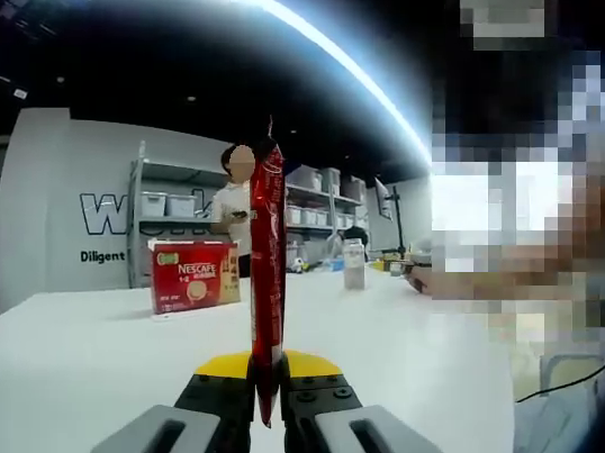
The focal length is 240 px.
The estimated depth of the red Nescafe box at pixel (193, 274) from the camera is 53.2 cm.
Looking through the camera, the point at (132, 332) is about 32.0 cm away.
Measured point to point, the point at (180, 264) and the point at (291, 84) are 260.2 cm apart.
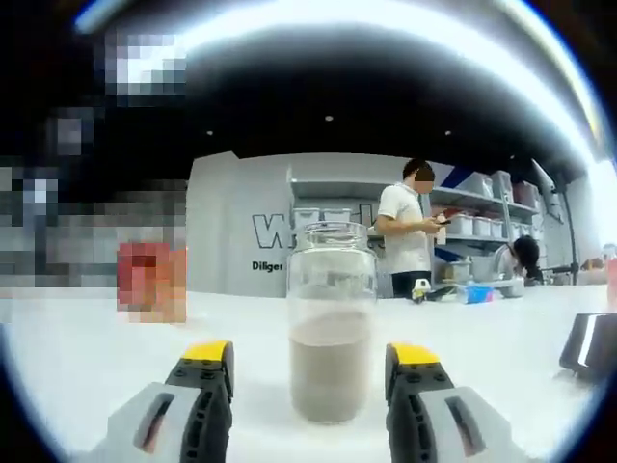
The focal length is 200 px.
The estimated depth of the point at (384, 156) from the camera is 267.5 cm.
Looking through the camera, the point at (187, 109) is about 166.3 cm away.
Measured point to point, the point at (439, 322) and the point at (396, 322) are 11.3 cm apart.
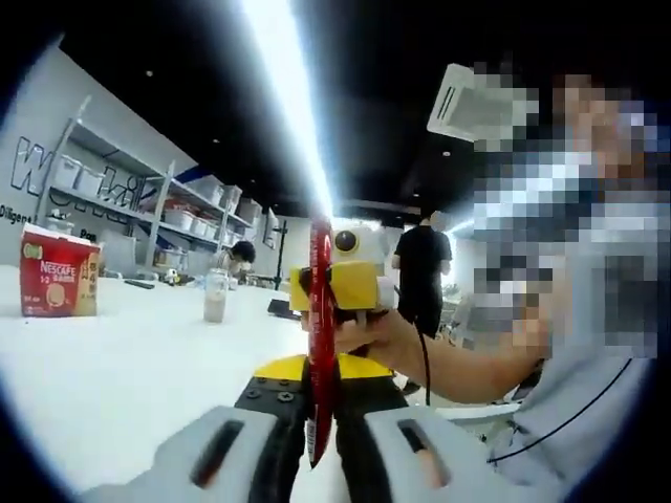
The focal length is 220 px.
The estimated depth of the point at (399, 228) from the camera is 524.2 cm.
Looking through the camera, the point at (259, 219) is about 521.7 cm away.
Measured point to point, the point at (200, 228) and the point at (229, 324) are 284.4 cm apart.
